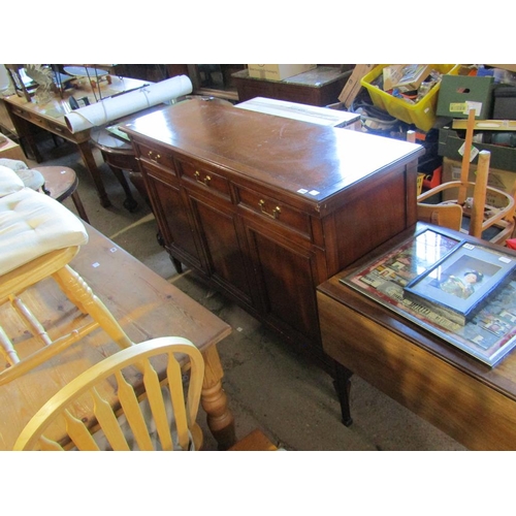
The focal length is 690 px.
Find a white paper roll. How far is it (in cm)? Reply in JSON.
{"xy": [128, 103], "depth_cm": 416.8}
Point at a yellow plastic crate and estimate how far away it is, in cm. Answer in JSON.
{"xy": [404, 107], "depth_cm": 371.9}
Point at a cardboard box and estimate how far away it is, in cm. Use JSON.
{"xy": [278, 71], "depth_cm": 458.3}
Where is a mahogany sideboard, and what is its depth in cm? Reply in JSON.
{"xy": [271, 202], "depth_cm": 262.9}
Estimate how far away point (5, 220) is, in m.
2.32
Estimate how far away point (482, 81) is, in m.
3.43
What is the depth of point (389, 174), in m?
2.59
